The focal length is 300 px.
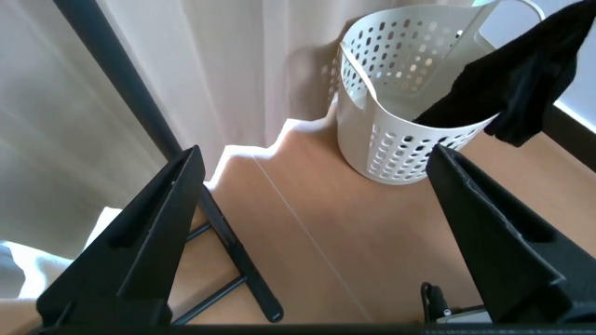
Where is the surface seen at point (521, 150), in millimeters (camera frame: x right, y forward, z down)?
(695, 931, -54)

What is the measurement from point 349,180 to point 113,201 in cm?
60.5

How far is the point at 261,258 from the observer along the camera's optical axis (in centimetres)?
76.2

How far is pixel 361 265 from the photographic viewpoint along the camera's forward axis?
0.756m

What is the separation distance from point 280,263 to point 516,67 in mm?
642

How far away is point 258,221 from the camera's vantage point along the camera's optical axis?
0.810 m

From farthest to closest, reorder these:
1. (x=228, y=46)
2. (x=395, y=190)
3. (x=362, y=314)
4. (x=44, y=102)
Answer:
1. (x=395, y=190)
2. (x=362, y=314)
3. (x=228, y=46)
4. (x=44, y=102)

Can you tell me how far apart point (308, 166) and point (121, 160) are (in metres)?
0.480

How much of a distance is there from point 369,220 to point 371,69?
43.1 cm

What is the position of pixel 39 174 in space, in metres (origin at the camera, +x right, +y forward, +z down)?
(-0.471, 0.554, 0.012)

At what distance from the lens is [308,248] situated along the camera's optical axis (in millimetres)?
776

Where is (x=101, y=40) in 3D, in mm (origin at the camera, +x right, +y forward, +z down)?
(-141, 219, -93)

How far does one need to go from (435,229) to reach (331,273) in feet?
1.001

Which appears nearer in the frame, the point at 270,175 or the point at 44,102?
the point at 44,102

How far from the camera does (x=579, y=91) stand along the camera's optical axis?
33.04 inches

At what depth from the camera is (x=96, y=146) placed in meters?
0.563

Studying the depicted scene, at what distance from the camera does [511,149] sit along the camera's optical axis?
0.933 m

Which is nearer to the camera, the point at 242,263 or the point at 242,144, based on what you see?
the point at 242,263

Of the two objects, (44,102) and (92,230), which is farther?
(92,230)

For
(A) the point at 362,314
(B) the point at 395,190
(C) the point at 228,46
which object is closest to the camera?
(C) the point at 228,46

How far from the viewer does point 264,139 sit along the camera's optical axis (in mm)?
847

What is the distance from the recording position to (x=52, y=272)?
29.58 inches

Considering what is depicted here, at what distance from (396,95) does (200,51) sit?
625 mm
